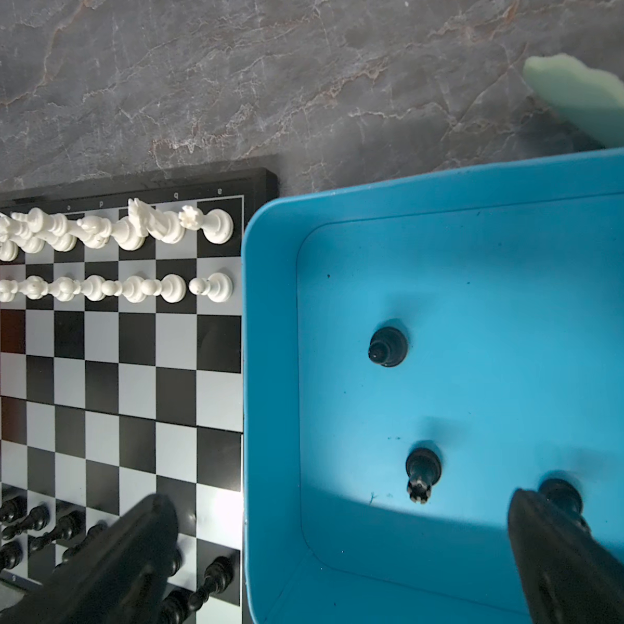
**How would the gripper need to translate, in its own coordinates, for its tips to touch the blue tray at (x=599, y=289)? In cm, please.**
11.7 to the right; 2.5 up; 7.9 forward

**How far is the board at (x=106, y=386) from where the fingertips are? In cm, please. Leave out the unit.**
20.8

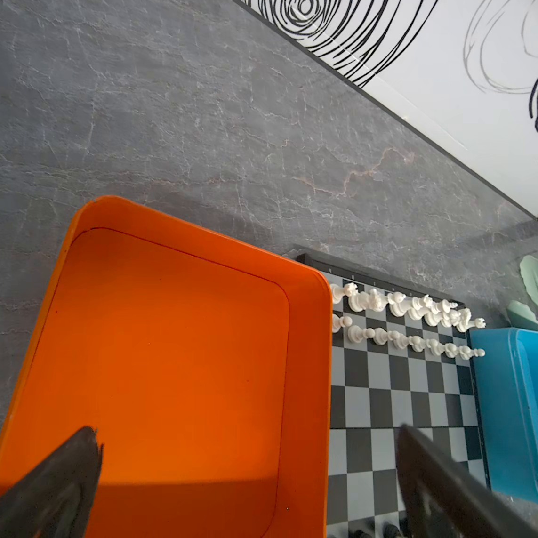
**How far is the orange tray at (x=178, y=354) from where the fingertips are? In cm, please. Leave out the unit.**
14.4

